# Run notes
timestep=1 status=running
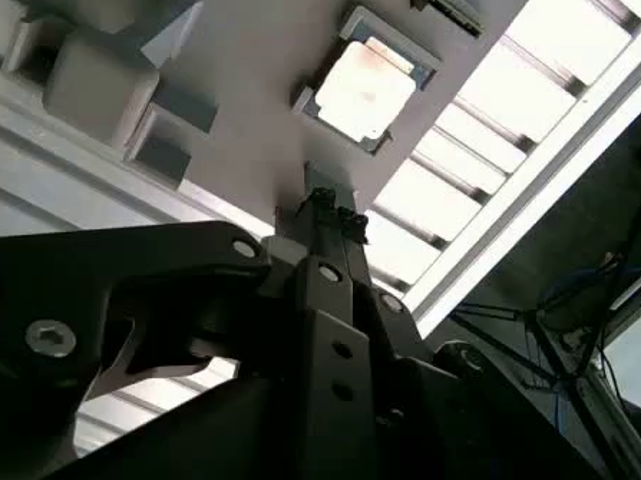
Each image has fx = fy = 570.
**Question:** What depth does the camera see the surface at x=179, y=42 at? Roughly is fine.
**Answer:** Looks like 12 inches.

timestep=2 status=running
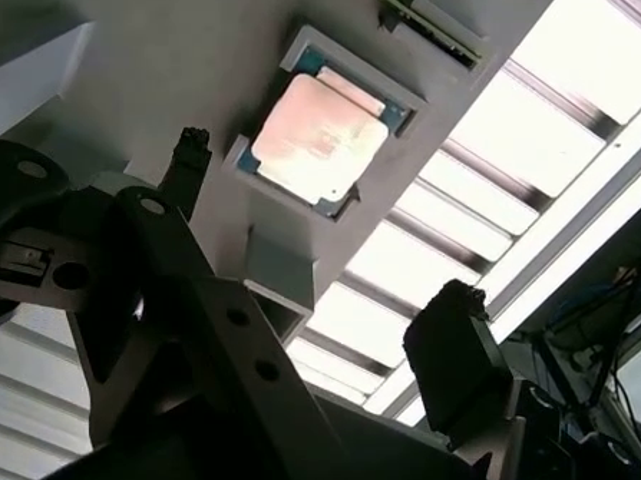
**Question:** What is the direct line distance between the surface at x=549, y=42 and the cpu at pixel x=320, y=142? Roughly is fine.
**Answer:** Somewhere around 4 inches.

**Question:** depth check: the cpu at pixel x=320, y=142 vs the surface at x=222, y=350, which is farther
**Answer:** The cpu at pixel x=320, y=142 is more distant.

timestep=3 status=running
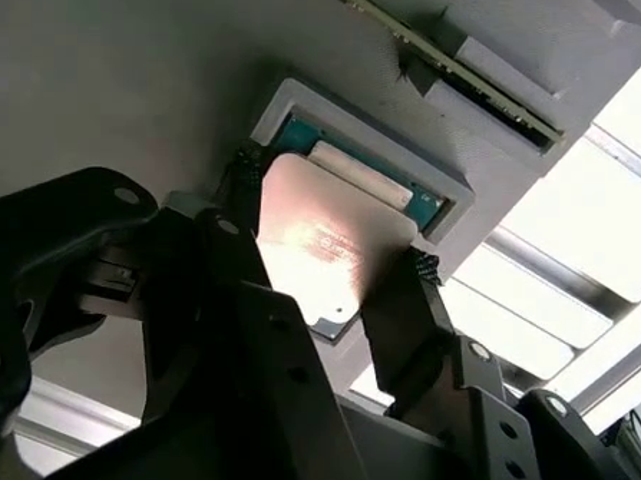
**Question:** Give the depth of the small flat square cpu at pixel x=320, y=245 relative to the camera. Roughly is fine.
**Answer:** I'd say 6 inches.

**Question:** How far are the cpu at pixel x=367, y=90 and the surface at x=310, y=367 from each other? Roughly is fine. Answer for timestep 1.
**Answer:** Roughly 10 inches.

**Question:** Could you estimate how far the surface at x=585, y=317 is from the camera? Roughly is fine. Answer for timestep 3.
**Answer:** Roughly 8 inches from the viewpoint.

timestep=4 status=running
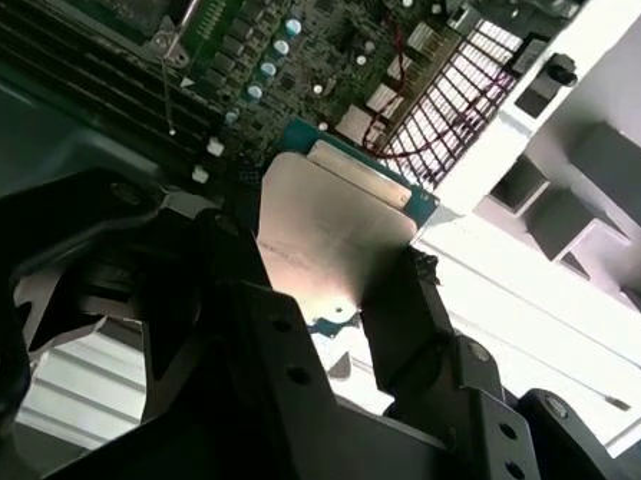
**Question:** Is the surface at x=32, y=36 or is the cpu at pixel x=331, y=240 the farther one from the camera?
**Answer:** The more distant is the surface at x=32, y=36.

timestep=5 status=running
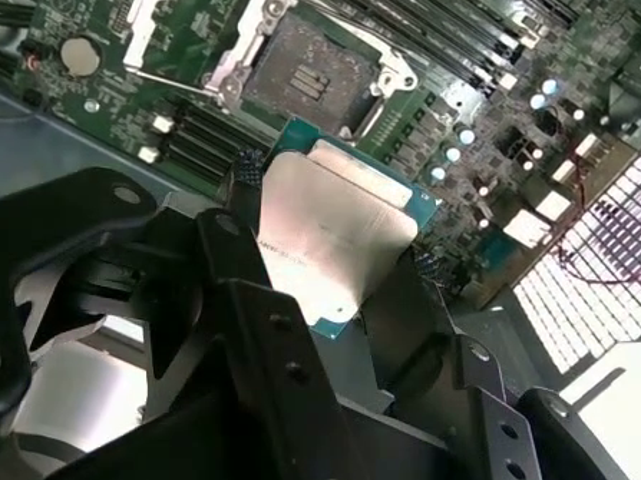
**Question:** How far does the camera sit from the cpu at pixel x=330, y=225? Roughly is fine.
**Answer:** Estimated at 6 inches.

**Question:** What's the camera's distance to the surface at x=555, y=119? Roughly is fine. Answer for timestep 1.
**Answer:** It's about 13 inches away.

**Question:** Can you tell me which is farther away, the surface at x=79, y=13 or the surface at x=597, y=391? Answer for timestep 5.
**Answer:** The surface at x=79, y=13 sits farther back.

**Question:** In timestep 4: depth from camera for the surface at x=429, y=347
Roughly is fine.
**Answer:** It's roughly 5 inches from the lens.

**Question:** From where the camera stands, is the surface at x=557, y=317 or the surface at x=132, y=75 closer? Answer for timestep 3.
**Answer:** The surface at x=132, y=75 is in front.

